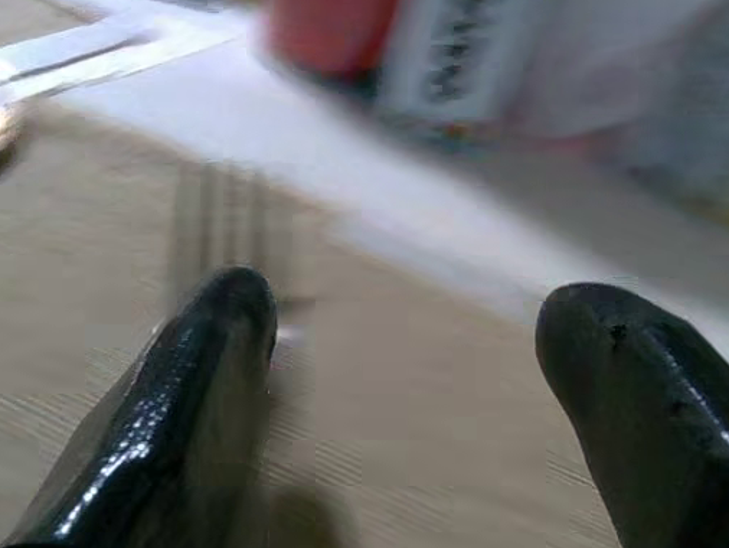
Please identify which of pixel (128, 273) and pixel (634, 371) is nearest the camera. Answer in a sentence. Of pixel (634, 371) and pixel (128, 273), the one nearer the lens is pixel (634, 371).
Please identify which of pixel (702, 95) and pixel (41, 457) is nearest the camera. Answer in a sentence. Of pixel (41, 457) and pixel (702, 95), the one nearer the lens is pixel (41, 457).
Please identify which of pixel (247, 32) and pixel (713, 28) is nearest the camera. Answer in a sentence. Of pixel (713, 28) and pixel (247, 32), the one nearer the lens is pixel (713, 28).
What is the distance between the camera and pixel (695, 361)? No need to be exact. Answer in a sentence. The camera depth at pixel (695, 361) is 7 cm.
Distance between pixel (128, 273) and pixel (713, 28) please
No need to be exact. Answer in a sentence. The distance separating pixel (128, 273) and pixel (713, 28) is roughly 23 cm.
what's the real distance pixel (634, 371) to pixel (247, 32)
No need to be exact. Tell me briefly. Straight-line distance, pixel (634, 371) to pixel (247, 32): 33 cm.
